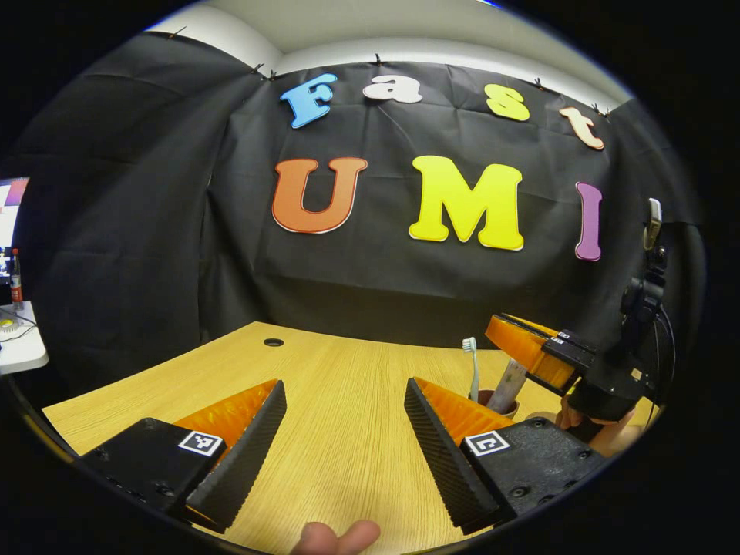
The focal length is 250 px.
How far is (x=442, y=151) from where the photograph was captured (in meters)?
0.657

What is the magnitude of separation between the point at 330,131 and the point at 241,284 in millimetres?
647

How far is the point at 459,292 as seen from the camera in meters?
0.664

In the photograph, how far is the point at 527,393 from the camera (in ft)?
1.241

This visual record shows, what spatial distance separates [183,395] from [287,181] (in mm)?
713

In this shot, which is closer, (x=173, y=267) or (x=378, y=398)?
(x=378, y=398)

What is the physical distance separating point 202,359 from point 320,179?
2.108 feet

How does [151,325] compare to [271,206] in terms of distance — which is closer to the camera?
[151,325]

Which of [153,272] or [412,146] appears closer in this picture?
[153,272]

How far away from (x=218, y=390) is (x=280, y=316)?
1.381 ft

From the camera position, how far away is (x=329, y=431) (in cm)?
26.7

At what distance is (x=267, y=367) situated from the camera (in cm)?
41.4

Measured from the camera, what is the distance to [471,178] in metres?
0.656

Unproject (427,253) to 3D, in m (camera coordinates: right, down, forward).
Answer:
(0.162, -0.075, 0.675)

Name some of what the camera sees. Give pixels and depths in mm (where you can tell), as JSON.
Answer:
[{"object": "toothpaste", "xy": [509, 379]}, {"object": "toothbrush", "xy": [473, 371]}, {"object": "desk", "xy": [322, 362], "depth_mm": 485}]

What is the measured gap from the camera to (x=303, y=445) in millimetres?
228

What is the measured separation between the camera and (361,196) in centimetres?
68.8

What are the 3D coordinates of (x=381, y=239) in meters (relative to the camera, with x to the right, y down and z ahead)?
(0.034, -0.122, 0.685)
